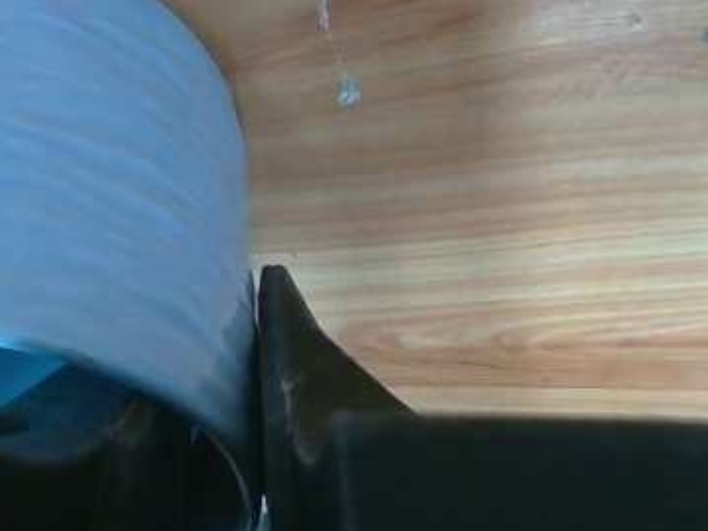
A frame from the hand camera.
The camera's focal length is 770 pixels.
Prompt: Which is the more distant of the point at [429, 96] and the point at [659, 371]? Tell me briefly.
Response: The farther one is the point at [659, 371].

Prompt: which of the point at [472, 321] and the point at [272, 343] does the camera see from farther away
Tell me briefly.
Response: I'd go with the point at [472, 321].

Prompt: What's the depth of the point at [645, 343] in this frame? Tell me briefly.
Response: Depth: 18.9 centimetres.

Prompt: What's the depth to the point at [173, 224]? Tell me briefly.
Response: I'd estimate 10.3 centimetres.

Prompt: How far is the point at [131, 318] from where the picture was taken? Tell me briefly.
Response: It's roughly 8.9 centimetres from the lens.

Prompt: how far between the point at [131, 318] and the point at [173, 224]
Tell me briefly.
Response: Best guess: 1.8 centimetres.

